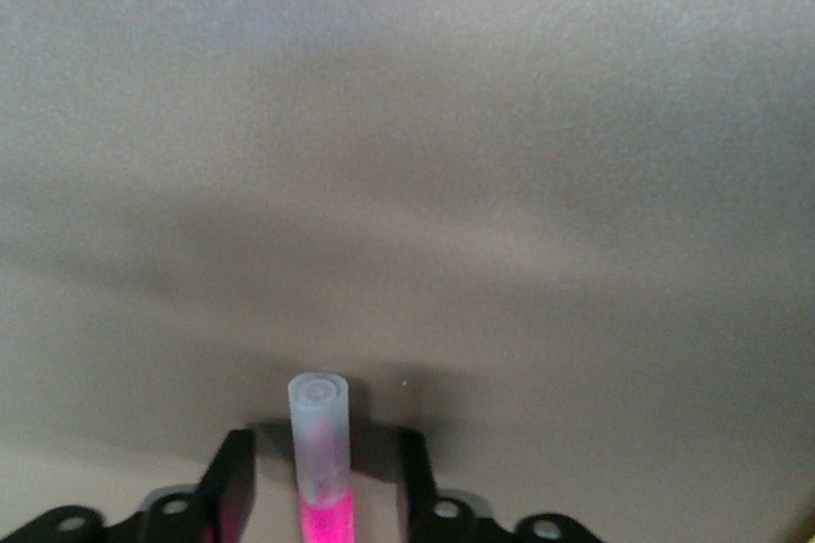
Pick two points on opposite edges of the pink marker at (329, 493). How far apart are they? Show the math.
True size ≈ 1.4 cm
Edges: (300, 495), (350, 493)
Size in the image = √((350 − 300)² + (495 − 493)²) = 50 px
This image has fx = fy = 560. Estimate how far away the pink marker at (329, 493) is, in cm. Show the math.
Depth = focal length × true size ÷ size in the image = 560 × 1.4 ÷ 50 = 15.7 cm
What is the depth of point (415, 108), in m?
0.112
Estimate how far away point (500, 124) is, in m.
0.111
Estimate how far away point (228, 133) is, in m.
0.119
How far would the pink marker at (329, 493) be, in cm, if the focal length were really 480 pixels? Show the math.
Depth = focal length × true size ÷ size in the image = 480 × 1.4 ÷ 50 = 13.4 cm
